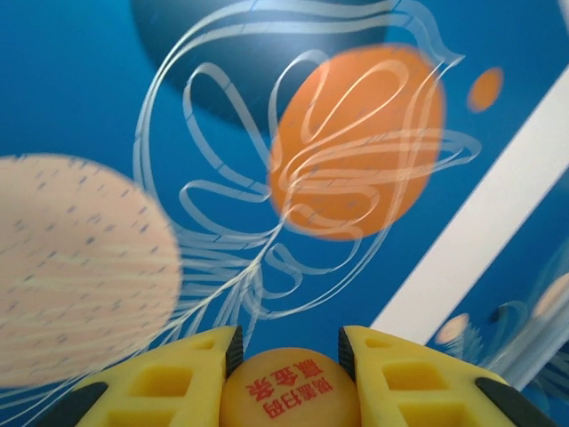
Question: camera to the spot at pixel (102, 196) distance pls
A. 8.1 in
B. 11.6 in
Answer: A.

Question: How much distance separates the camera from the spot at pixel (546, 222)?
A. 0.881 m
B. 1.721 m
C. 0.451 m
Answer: C.

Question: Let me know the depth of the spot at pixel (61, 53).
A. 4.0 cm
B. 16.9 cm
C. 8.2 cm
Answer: B.

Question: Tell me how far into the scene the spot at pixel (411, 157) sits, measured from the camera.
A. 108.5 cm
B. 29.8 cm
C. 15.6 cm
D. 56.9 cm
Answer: B.

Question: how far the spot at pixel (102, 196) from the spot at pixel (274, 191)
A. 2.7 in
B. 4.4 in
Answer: B.

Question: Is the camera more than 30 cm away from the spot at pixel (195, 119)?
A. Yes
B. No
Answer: B.

